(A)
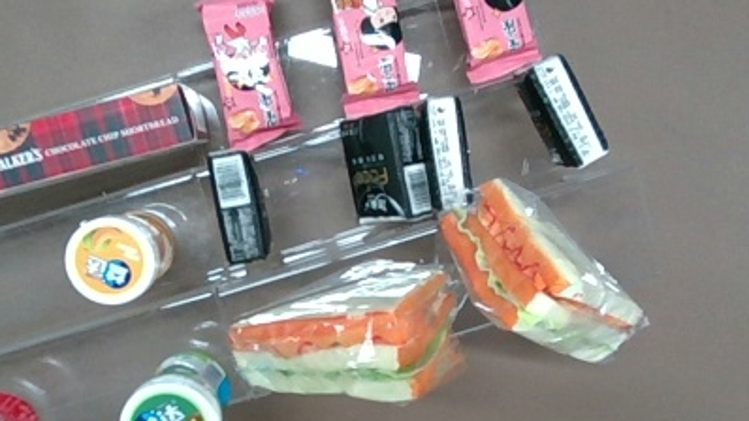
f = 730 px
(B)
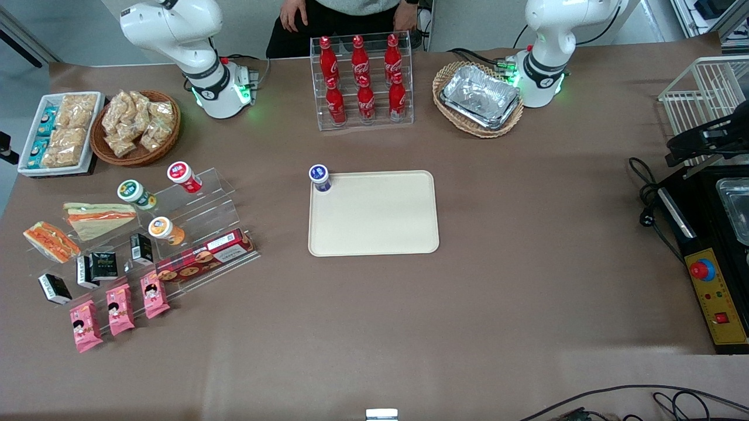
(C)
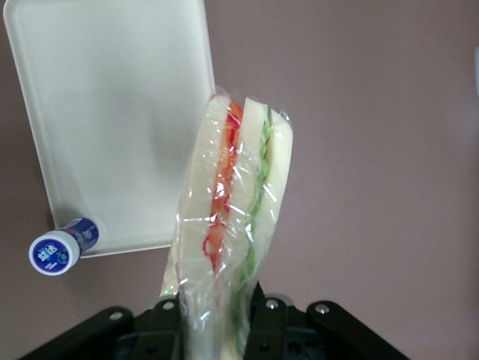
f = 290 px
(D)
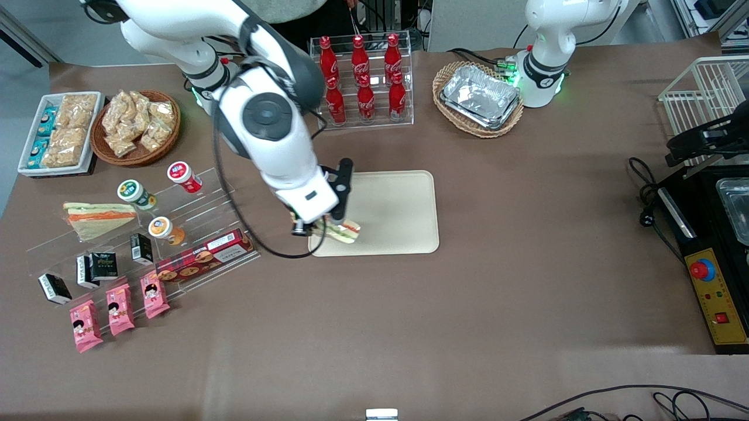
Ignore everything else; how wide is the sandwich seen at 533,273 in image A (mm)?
66 mm
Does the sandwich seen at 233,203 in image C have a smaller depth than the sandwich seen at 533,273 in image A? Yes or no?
yes
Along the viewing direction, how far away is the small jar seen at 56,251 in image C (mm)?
361 mm
